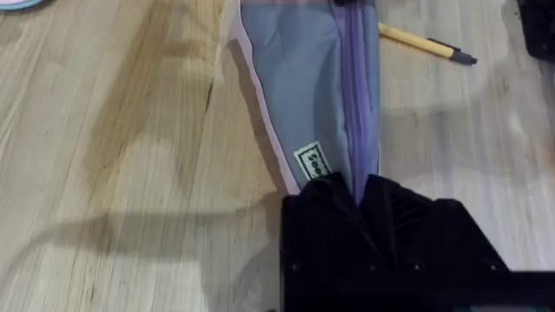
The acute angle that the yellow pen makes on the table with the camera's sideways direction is 11°.
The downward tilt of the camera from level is 68°.
